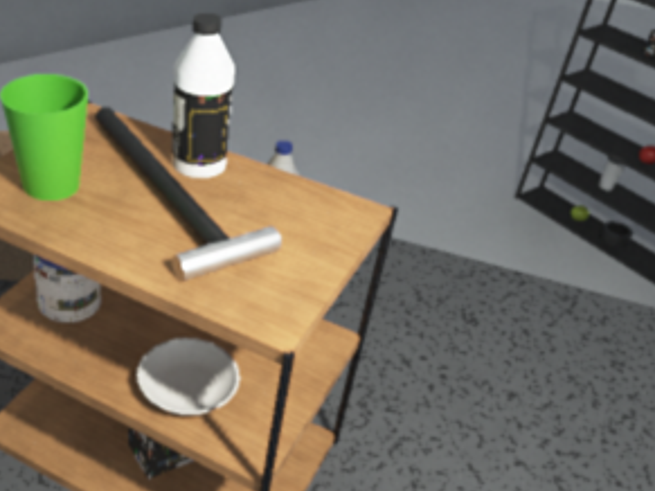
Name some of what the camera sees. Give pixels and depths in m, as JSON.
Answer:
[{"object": "cup", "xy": [46, 134], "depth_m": 0.767}, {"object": "bottle", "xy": [201, 102], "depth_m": 0.848}, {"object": "hammer", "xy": [185, 208], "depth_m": 0.815}, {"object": "bowl", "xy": [187, 377], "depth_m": 0.916}]

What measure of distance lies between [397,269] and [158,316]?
61.3cm

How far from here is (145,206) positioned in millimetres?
846

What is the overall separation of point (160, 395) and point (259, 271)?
0.699 ft

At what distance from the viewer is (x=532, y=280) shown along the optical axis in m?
1.538

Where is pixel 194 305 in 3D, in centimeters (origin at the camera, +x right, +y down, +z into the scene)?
(-12.5, 5.6, 73.3)

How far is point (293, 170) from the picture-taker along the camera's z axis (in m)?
1.433

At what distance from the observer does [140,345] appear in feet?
3.111

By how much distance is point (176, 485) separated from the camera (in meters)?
1.027

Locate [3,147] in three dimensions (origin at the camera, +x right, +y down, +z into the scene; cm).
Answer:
(-63.0, -19.3, 147.4)

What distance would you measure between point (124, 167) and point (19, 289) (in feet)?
0.793

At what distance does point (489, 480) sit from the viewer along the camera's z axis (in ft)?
3.777

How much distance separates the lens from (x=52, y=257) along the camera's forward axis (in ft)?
2.529

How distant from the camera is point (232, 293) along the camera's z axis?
0.755 meters
